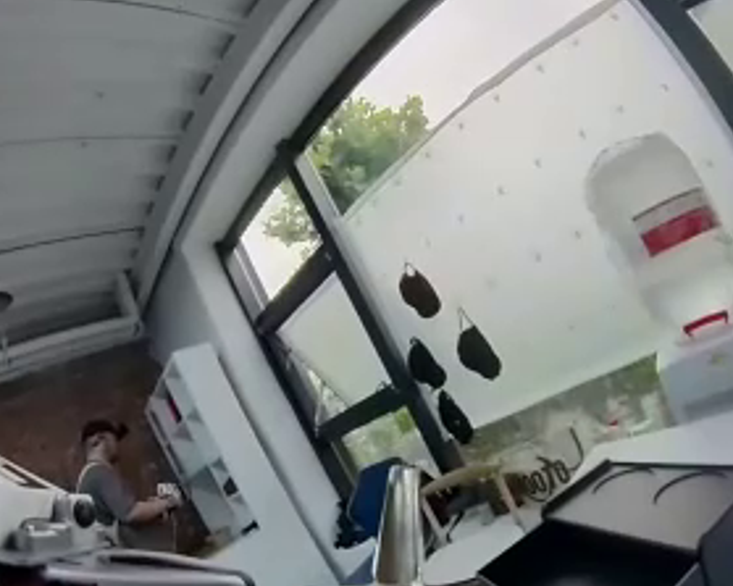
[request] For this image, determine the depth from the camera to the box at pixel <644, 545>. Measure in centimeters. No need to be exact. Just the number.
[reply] 26
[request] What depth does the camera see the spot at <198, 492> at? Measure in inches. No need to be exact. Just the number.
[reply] 104
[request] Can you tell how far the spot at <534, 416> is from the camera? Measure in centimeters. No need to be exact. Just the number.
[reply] 159
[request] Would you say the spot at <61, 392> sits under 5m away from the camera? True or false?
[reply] true
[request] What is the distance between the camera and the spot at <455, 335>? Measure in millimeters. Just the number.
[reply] 1821
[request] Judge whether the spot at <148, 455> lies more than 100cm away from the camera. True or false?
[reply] true
